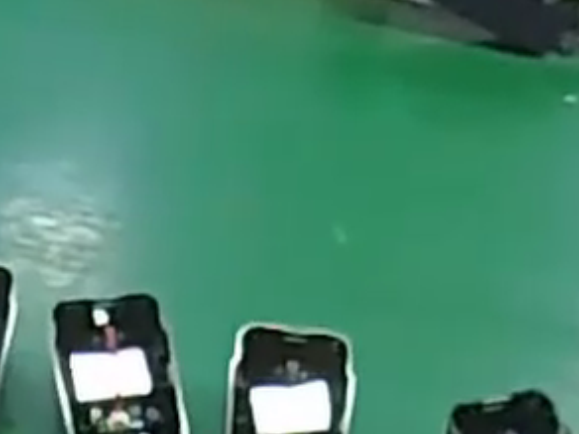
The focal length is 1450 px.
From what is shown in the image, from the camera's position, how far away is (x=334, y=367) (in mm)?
548

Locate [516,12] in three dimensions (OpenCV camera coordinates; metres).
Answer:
(0.118, -0.106, 0.774)

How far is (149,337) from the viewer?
549 mm

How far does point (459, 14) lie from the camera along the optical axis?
0.777m

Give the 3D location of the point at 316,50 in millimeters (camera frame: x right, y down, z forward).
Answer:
(15, -94, 834)

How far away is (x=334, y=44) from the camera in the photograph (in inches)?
32.73

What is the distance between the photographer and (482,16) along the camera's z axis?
77.6 cm

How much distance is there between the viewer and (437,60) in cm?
82.2

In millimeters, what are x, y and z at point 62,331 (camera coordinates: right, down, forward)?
(-85, 43, 540)

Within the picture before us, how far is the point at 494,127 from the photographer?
0.822 meters

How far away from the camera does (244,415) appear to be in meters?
0.537

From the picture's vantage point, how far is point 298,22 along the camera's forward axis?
838 millimetres
